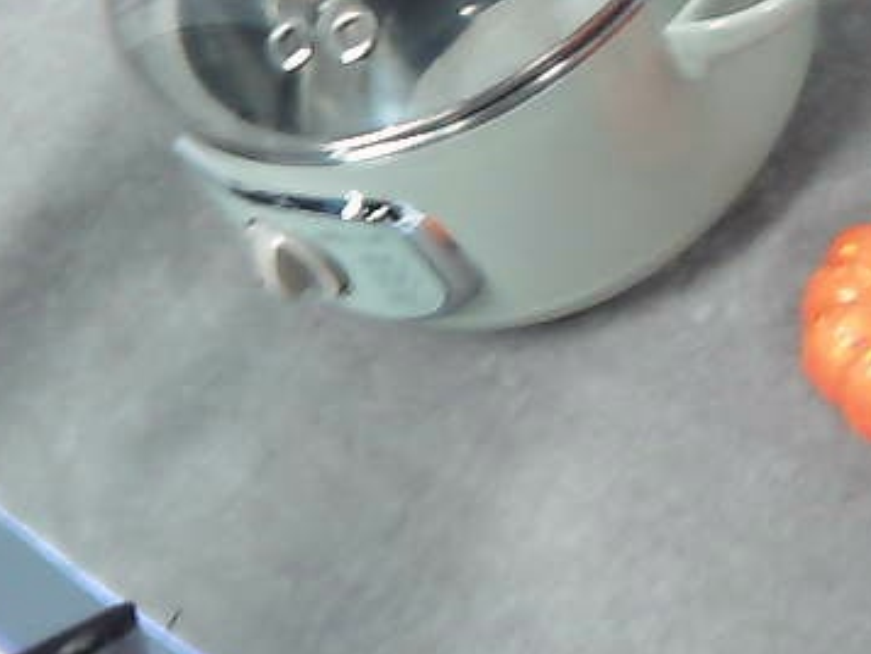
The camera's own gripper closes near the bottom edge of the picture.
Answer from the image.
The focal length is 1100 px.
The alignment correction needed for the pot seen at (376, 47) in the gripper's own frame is 0.069 m left and 0.050 m up.
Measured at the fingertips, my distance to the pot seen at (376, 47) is 0.412 m.
